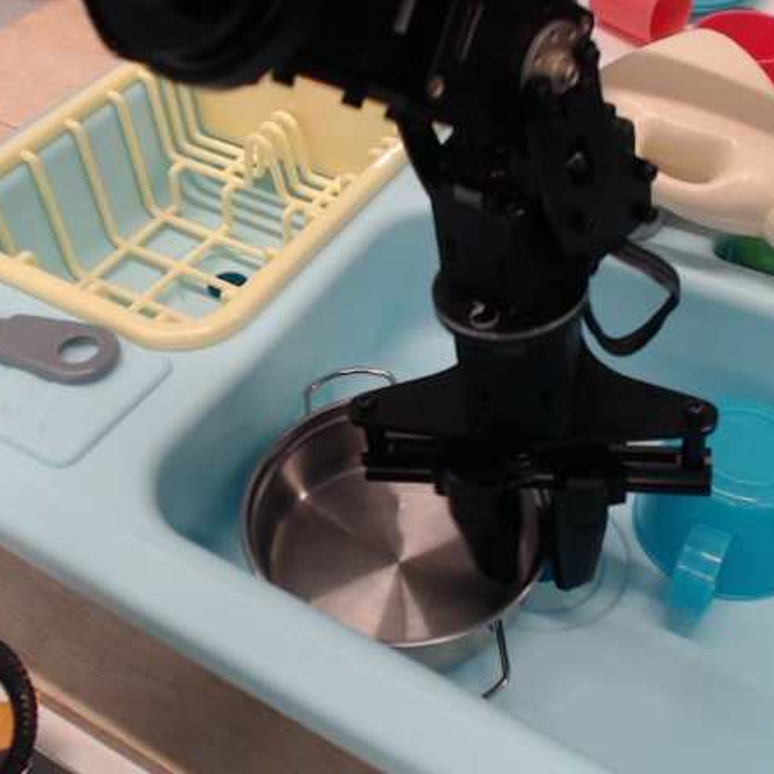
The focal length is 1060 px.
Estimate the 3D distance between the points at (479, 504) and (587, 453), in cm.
3.5
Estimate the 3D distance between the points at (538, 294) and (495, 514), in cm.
8.4
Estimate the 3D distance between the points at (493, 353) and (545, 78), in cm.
8.2
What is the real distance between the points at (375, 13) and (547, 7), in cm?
4.2
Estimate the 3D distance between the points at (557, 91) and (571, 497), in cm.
12.6
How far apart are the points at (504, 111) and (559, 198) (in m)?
0.028
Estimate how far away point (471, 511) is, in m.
0.309
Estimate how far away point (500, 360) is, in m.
0.271
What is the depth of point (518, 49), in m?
0.203
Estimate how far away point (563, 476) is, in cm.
30.0
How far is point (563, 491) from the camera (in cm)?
29.6
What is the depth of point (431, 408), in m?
0.303
